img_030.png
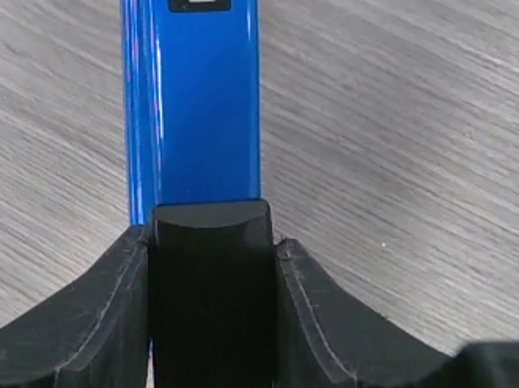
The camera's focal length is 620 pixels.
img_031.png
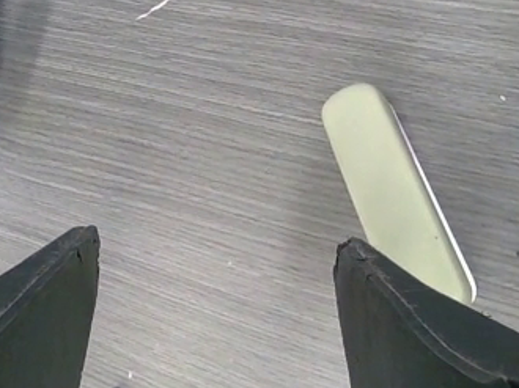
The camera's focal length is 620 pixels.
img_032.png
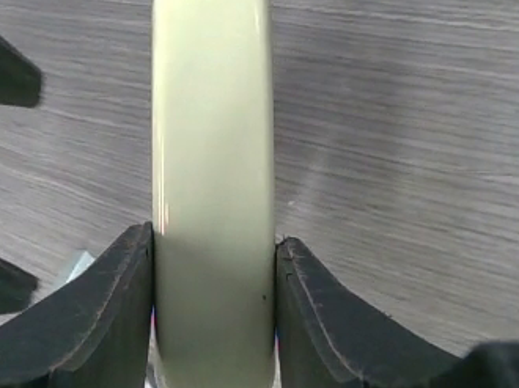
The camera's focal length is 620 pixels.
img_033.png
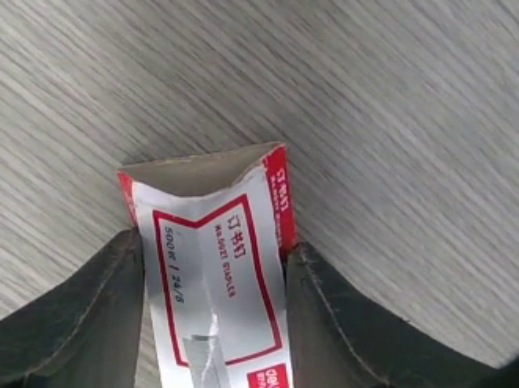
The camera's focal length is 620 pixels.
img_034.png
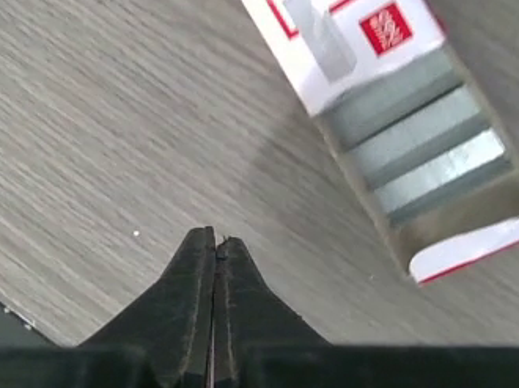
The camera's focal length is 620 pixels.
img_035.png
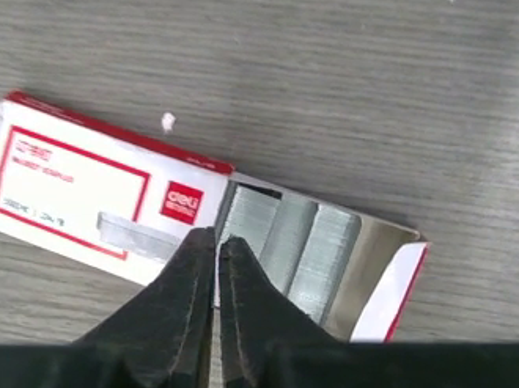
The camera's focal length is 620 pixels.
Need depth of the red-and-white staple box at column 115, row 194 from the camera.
16.7 centimetres from the camera.
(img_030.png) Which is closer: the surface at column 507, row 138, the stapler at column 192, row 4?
The stapler at column 192, row 4 is the nearer one.
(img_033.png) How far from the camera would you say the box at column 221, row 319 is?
Roughly 14.5 centimetres.
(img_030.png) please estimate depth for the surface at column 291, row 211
About 23.5 centimetres from the camera.
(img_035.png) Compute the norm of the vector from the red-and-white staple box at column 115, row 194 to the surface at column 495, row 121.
About 10.3 centimetres.
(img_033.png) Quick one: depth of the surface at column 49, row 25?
12.9 centimetres or so.
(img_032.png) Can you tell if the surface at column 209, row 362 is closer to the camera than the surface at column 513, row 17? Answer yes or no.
yes
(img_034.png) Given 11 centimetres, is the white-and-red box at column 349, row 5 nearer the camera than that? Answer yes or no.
no
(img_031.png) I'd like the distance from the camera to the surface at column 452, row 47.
It's 28.6 centimetres away.
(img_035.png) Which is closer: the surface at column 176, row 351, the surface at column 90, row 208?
Closer: the surface at column 176, row 351
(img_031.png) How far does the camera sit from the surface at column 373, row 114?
Looks like 25.8 centimetres.
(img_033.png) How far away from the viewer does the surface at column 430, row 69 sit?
Maybe 13.6 centimetres.
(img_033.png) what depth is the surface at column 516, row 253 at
Estimated at 15.7 centimetres.
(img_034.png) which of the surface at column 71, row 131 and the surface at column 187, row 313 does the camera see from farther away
The surface at column 71, row 131.
